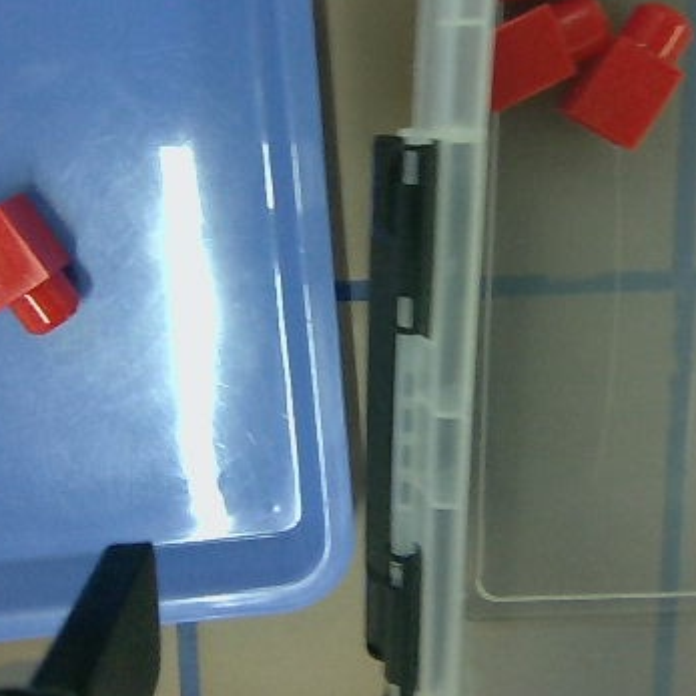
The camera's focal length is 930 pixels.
Question: Moving forward 10 inches along where it's aimed, does the hand stay short of the grey latch at pixel column 388, row 335?
A: Yes B: No
Answer: B

